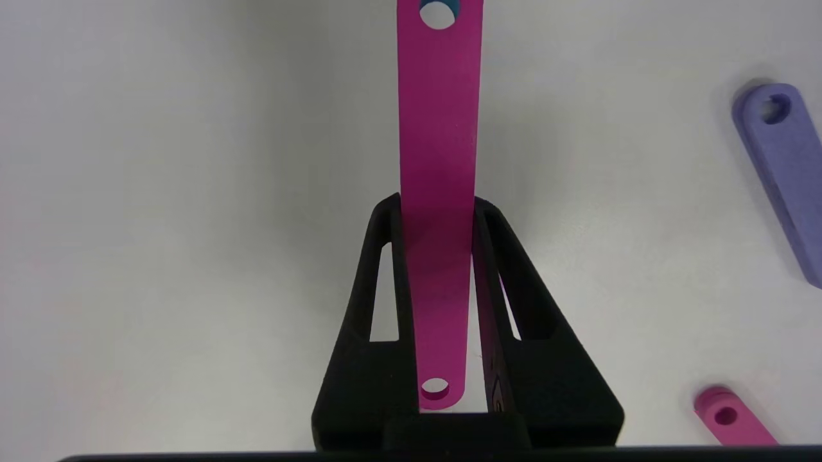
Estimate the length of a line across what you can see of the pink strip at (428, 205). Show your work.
Real size ≈ 2.0 cm
Endpoints: (401, 205), (474, 205)
Apparent size = 474 - 401 = 73 px
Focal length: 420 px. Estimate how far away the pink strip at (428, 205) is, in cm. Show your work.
Depth = focal length × real size / apparent size = 420 × 2.0 / 73 = 11.5 cm
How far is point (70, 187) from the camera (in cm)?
17.6
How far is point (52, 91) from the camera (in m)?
0.167
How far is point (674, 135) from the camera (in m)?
0.152
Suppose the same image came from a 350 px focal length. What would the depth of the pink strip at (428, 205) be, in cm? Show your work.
Depth = focal length × real size / apparent size = 350 × 2.0 / 73 = 9.6 cm
